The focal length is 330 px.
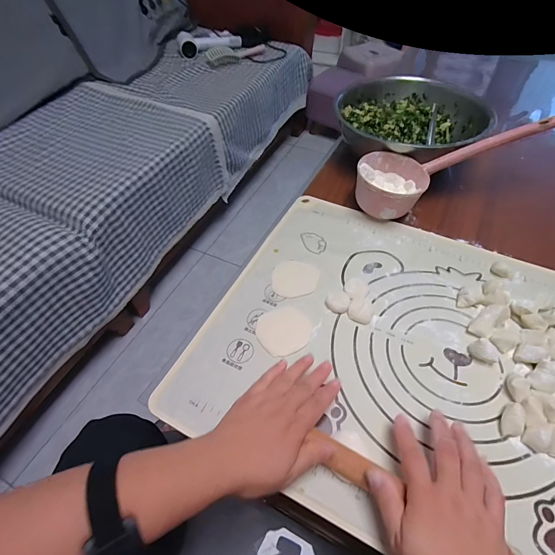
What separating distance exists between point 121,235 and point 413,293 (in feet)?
2.241

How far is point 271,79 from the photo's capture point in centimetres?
124.7

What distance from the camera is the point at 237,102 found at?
43.74 inches

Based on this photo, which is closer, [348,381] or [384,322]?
[348,381]

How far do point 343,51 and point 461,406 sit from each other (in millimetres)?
2154

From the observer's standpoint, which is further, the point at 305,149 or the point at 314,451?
the point at 305,149

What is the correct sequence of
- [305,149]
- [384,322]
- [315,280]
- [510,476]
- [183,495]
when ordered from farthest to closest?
[305,149]
[315,280]
[384,322]
[510,476]
[183,495]

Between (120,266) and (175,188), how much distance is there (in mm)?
270

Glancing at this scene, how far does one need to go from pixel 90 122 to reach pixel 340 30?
1860 mm

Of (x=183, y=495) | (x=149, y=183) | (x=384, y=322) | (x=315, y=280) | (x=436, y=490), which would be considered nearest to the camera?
(x=183, y=495)

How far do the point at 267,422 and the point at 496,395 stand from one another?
0.285 metres

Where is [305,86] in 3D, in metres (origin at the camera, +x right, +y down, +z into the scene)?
(0.128, -0.863, 1.515)

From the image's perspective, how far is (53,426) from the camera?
2.800 ft

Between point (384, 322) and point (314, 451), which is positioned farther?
point (384, 322)

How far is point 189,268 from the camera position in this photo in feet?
3.876

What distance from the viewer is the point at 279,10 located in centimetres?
153.2

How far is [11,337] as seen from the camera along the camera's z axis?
2.135ft

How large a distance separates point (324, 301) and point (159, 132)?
0.773 metres

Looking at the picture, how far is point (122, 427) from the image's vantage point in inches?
17.10

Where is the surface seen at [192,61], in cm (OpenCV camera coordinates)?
(-31.9, -80.9, 125.1)

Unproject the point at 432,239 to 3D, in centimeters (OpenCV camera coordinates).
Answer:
(26.2, -6.4, 56.6)

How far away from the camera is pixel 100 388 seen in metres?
0.925

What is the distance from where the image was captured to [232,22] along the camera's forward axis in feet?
5.036
